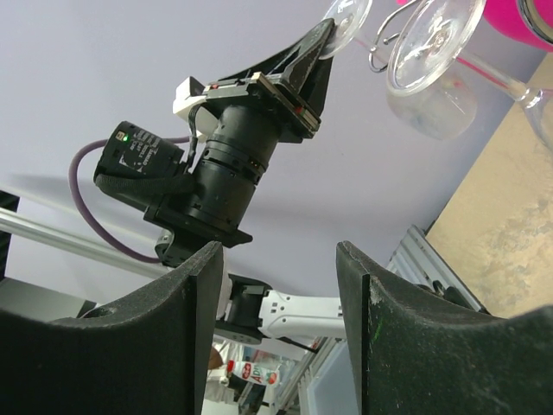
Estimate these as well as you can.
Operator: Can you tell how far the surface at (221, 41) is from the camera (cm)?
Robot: 59.4
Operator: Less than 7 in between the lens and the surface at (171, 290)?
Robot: Yes.
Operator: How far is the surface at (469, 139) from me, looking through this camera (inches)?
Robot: 25.9
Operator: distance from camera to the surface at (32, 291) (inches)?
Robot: 108.3
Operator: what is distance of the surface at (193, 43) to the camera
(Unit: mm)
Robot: 597
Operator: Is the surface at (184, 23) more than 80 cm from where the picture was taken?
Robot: No.
